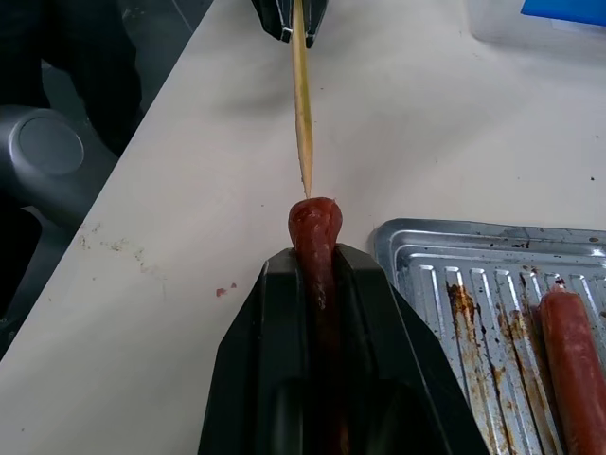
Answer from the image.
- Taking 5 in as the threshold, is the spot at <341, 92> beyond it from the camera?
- yes
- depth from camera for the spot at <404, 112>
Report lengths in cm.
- 23 cm
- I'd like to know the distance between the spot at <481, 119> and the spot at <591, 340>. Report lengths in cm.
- 14 cm
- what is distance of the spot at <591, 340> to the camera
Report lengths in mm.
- 145 mm
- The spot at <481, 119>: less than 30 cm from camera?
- yes
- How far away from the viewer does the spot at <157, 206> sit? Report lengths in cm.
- 18 cm
